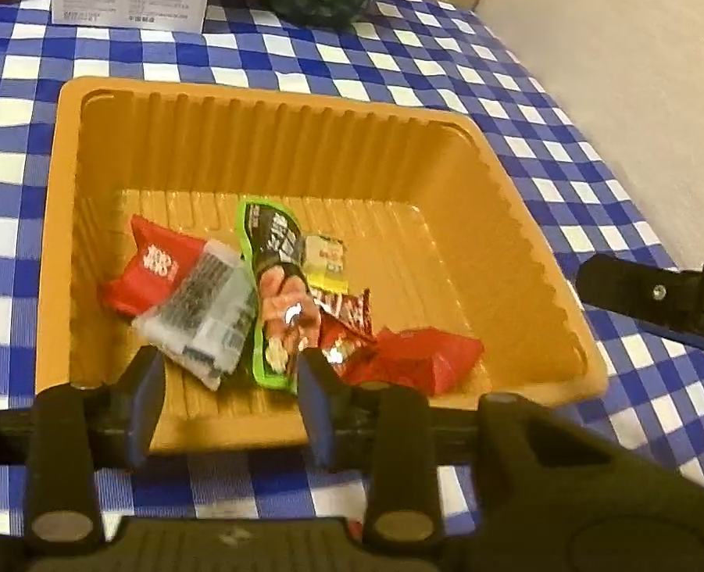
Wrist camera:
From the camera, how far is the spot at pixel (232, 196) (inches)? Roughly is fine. 14
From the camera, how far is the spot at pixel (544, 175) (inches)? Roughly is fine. 20
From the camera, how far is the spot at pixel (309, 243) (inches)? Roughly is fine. 13
